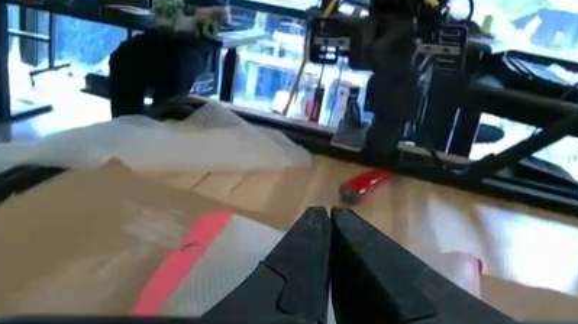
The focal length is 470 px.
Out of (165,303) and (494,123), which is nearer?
(165,303)

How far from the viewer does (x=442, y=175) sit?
29.09 inches

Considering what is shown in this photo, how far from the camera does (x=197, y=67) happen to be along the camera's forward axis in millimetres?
2430

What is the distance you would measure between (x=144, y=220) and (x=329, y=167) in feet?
1.079

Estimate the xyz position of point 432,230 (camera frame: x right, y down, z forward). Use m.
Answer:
(0.178, 0.085, 0.587)

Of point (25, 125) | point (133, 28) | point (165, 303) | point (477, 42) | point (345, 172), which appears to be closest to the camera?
point (165, 303)

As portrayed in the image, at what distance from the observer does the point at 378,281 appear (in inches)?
2.74

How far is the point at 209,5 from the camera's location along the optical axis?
91.70 inches

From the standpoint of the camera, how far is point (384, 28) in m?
0.537

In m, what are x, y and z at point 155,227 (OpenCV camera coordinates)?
(-0.121, 0.059, 0.426)

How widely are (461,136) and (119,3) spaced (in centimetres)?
190.2

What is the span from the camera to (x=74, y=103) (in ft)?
11.206

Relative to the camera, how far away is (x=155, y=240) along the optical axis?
0.404 metres

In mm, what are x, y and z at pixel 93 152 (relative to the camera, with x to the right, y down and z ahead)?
(-226, -11, 539)

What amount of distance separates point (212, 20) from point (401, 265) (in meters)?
2.245

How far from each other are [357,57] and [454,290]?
19.59 inches

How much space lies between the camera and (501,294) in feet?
1.438

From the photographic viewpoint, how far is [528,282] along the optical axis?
0.518m

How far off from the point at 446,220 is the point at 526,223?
5.35 inches

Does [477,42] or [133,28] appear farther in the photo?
[133,28]

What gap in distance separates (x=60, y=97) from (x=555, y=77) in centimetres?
331.4

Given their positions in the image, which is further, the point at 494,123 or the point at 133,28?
the point at 133,28

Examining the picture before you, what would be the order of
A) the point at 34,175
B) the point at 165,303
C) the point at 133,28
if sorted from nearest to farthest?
the point at 165,303 → the point at 34,175 → the point at 133,28
